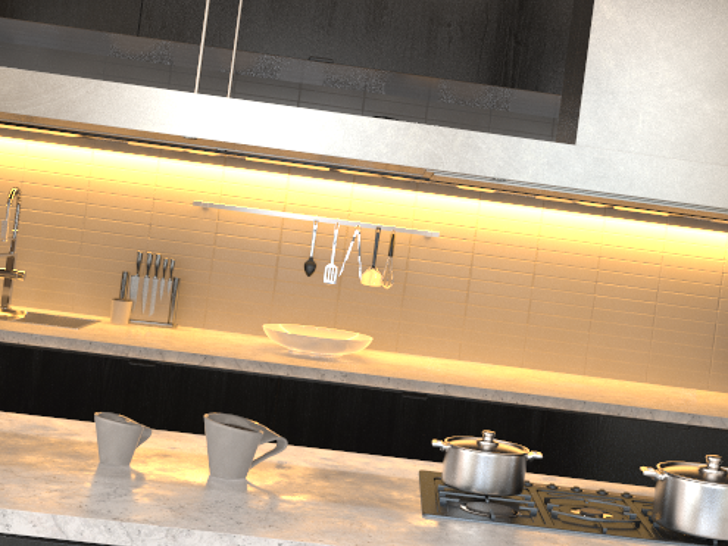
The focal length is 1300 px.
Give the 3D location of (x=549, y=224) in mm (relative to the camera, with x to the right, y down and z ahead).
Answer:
(896, -234, 6256)

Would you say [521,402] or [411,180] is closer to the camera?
[521,402]

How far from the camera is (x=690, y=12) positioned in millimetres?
2767

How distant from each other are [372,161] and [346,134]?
78 millimetres

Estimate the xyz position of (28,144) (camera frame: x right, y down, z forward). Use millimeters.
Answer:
(-1566, -604, 6303)

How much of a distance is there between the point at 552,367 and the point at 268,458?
3168 millimetres

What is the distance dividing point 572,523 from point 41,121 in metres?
1.51

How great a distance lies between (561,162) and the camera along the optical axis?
2719 millimetres

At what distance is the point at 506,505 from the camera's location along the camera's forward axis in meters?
3.08

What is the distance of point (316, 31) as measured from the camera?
206 inches

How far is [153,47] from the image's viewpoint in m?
5.61

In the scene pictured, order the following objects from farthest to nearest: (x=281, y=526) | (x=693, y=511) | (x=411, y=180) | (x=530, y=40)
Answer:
(x=411, y=180) → (x=530, y=40) → (x=693, y=511) → (x=281, y=526)

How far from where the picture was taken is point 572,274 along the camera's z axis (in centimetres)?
627

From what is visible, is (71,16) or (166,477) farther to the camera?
(71,16)

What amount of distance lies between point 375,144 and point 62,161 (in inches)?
152

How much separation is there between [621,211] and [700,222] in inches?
15.6

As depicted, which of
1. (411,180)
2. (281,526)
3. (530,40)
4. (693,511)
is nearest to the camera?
(281,526)

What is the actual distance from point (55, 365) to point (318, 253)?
1466 millimetres

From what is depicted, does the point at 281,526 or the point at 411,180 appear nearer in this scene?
the point at 281,526

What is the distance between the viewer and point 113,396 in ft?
17.5

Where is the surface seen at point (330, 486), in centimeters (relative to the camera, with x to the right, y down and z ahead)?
(-8, 50, 308)

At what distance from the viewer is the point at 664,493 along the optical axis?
295cm

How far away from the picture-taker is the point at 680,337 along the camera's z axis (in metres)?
6.26
